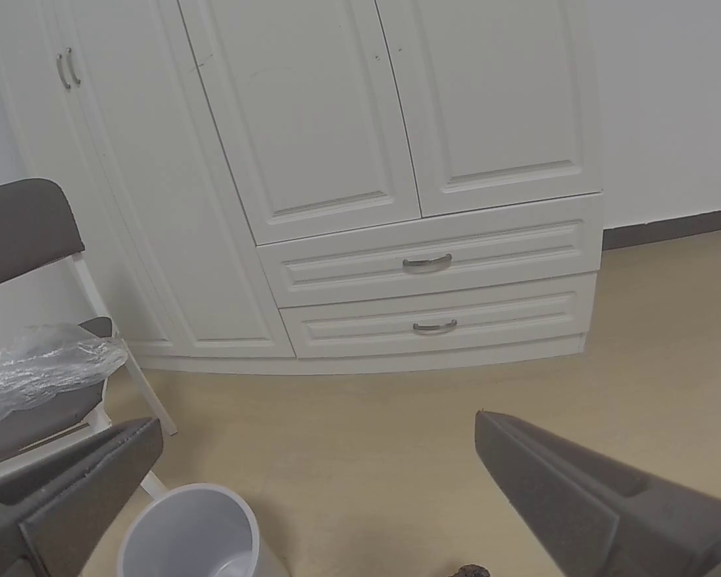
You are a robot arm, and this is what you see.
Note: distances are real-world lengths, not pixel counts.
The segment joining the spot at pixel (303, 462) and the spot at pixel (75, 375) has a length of 538 mm.
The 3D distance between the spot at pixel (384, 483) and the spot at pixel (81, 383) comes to 607 mm.
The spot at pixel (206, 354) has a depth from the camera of 1046 mm.
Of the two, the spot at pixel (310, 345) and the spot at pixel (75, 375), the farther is the spot at pixel (310, 345).
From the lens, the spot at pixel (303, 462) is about 761 mm away.
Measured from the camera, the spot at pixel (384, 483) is 685 mm away.
